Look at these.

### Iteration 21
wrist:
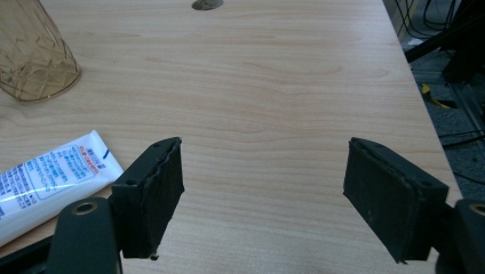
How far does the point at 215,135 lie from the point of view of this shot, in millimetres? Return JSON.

{"result_mm": 198}


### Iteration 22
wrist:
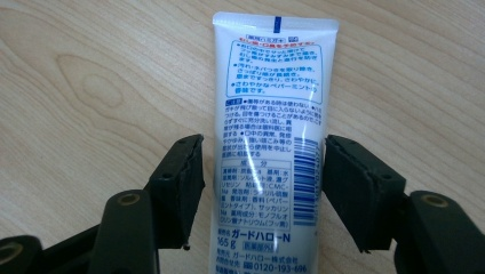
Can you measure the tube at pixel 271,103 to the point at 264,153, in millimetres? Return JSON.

{"result_mm": 21}

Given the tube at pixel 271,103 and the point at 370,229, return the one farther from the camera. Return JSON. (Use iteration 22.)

{"result": "tube at pixel 271,103"}

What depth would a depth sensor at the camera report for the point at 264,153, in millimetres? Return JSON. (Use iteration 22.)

{"result_mm": 91}

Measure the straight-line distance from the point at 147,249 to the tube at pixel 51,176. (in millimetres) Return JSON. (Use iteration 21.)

{"result_mm": 133}

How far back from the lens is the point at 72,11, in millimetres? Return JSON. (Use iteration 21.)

{"result_mm": 397}

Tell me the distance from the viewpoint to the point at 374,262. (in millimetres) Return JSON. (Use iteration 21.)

{"result_mm": 131}

